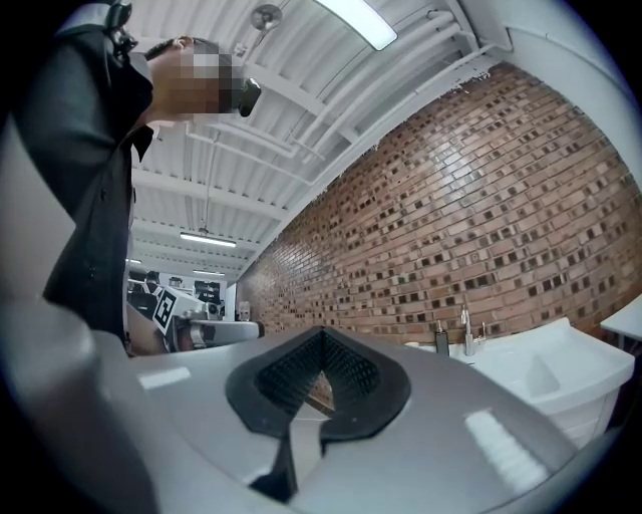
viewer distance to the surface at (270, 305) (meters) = 2.52
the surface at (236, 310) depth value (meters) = 2.81
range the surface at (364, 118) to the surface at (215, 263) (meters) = 4.85
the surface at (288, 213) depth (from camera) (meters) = 2.76
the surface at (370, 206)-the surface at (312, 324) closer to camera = surface at (370, 206)
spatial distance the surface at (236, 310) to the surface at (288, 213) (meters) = 2.29
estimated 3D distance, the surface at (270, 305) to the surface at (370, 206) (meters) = 2.32
